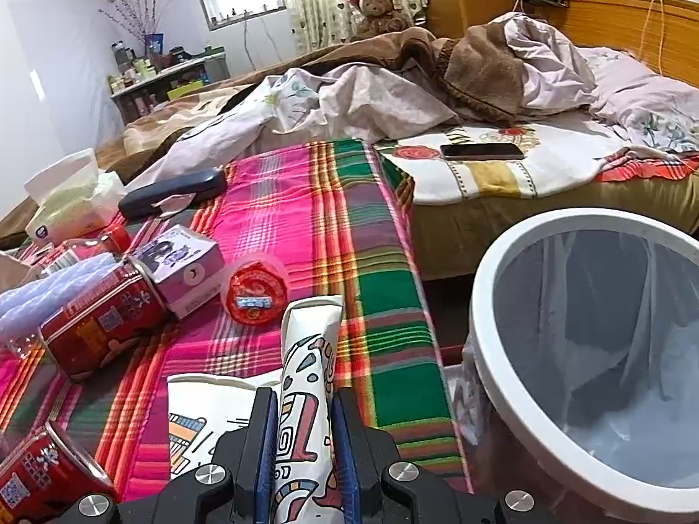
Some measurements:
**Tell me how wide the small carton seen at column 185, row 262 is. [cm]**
5.0

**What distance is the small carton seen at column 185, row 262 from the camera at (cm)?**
24.5

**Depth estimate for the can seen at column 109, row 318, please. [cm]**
22.4

